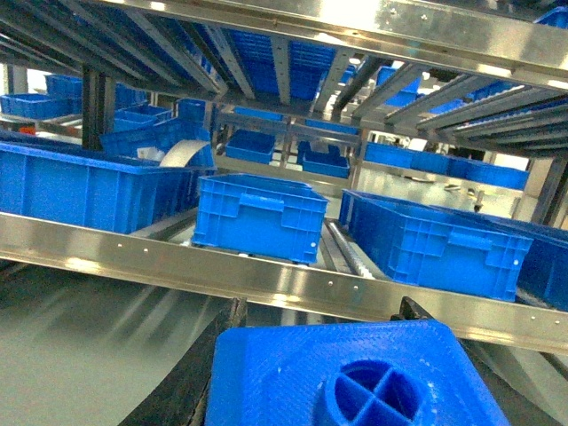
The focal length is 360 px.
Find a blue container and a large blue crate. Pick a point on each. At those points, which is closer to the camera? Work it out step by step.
Blue container: at (257, 215), depth ≈ 83.8 cm
Large blue crate: at (74, 186), depth ≈ 75.4 cm
Compare the depths: 75.4 < 83.8
Closer to the camera: large blue crate
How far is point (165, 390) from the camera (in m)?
0.067
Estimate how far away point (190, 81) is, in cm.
150.3
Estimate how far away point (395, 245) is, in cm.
87.1
